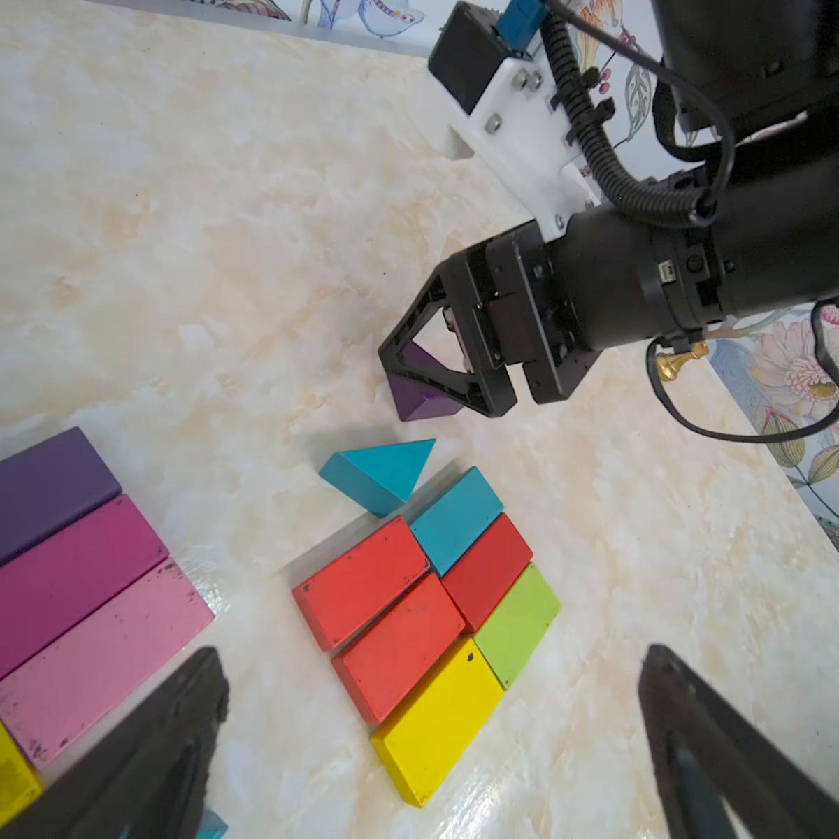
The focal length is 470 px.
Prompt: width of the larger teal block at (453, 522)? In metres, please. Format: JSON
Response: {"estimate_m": 0.030}

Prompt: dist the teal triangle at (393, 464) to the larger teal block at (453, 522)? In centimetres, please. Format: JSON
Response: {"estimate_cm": 5.0}

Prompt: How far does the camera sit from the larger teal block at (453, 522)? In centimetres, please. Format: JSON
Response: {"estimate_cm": 25.5}

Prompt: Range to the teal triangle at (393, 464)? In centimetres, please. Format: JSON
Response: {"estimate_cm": 23.2}

